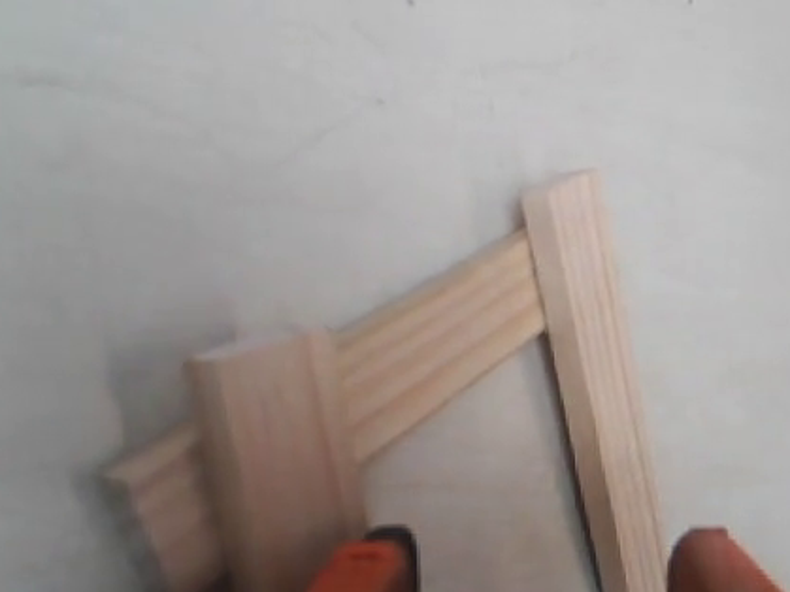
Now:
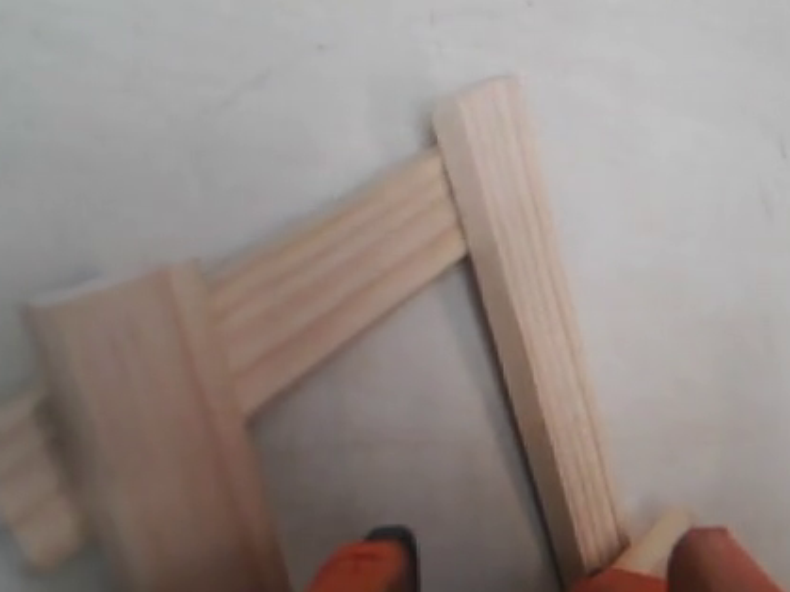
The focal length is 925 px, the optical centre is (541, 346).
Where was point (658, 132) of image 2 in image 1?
[696, 182]
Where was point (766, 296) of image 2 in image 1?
out of view
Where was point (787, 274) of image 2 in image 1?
out of view
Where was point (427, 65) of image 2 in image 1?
[481, 122]
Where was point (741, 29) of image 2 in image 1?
[777, 80]
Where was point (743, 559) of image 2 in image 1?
on the gripper
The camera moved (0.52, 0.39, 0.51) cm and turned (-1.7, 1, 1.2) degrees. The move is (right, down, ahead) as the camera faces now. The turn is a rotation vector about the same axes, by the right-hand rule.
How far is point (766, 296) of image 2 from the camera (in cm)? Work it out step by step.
Same point in image 1: out of view, so can't triangulate
Depth ≈ 29.0 cm
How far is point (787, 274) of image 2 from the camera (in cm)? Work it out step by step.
Same point in image 1: out of view, so can't triangulate
Depth ≈ 30.5 cm
